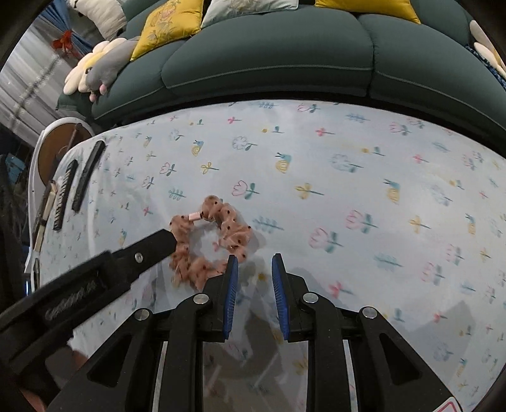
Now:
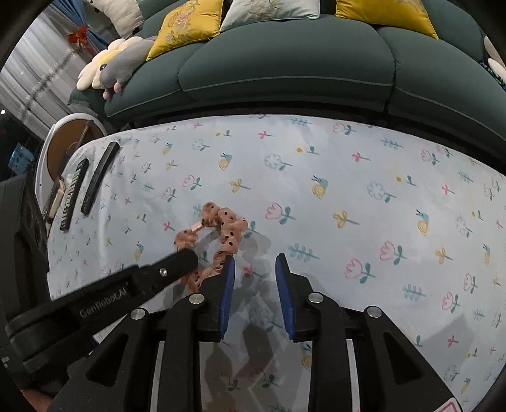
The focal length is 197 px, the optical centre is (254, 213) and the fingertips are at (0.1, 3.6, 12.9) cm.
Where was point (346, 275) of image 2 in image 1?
[311, 245]
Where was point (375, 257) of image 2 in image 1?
[341, 226]
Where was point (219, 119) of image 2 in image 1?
[193, 110]
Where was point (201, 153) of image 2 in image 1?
[176, 142]
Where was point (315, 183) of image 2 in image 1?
[279, 159]
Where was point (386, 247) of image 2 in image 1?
[353, 215]
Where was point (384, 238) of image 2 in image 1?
[350, 207]
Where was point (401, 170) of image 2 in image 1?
[368, 142]
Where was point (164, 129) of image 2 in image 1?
[145, 124]
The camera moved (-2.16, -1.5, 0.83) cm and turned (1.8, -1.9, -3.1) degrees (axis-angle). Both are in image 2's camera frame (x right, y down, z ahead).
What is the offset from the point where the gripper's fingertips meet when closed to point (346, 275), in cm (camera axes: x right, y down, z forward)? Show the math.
In image 1: (311, 245)
Lens distortion: too large to triangulate
Estimated depth ≈ 12.4 cm
Right of the camera ≈ 6.6 cm
Down from the camera ≈ 4.4 cm
From the fingertips = (right, down, depth) − fingertips = (6.6, 4.4, 12.4) − (0.1, 3.6, 12.9) = (6.5, 0.8, -0.5) cm
Is that point where the fingertips would close? no
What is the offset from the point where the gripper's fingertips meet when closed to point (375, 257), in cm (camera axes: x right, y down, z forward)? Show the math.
In image 1: (341, 226)
Lens distortion: too large to triangulate
Estimated depth ≈ 12.1 cm
Right of the camera ≈ 8.8 cm
Down from the camera ≈ 3.2 cm
From the fingertips = (right, down, depth) − fingertips = (8.8, 3.2, 12.1) − (0.1, 3.6, 12.9) = (8.7, -0.4, -0.8) cm
Is that point where the fingertips would close? no
